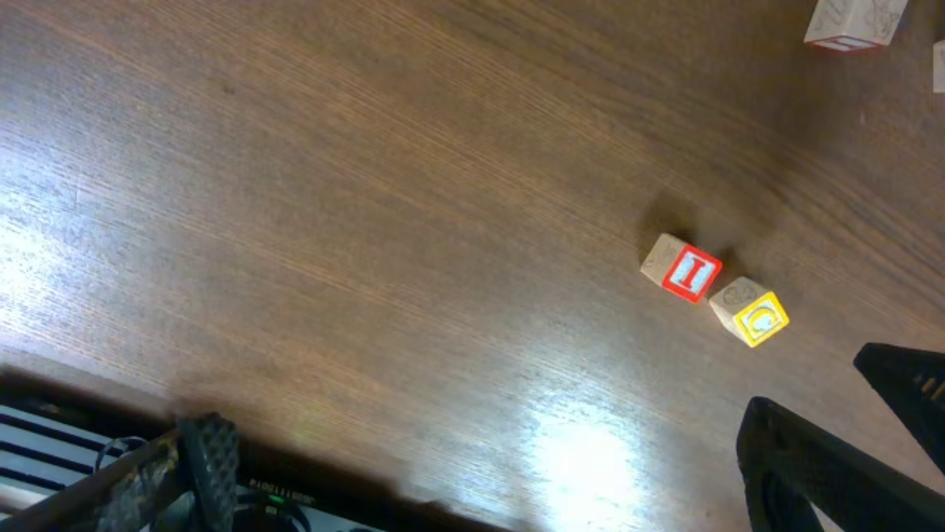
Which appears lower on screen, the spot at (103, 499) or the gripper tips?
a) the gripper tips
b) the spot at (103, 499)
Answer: b
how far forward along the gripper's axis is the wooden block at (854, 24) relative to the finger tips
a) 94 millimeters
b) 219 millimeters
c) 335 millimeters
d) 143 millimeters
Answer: b
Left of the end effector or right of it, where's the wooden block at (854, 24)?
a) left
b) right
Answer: b
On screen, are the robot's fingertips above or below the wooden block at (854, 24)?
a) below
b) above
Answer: a
